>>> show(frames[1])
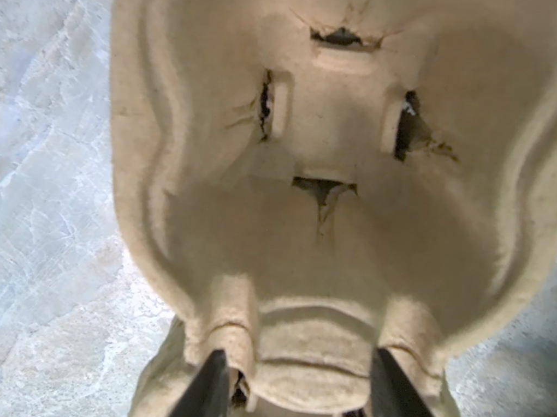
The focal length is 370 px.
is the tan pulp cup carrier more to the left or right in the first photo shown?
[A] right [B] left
A
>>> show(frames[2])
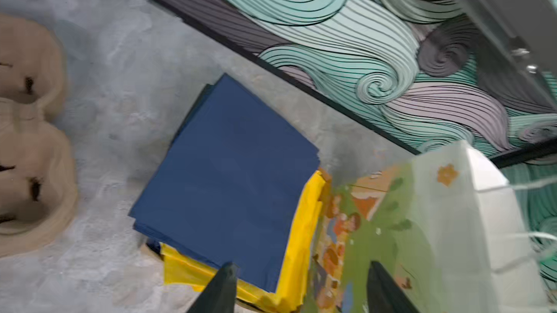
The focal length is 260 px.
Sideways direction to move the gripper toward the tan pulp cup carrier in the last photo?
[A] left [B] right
A
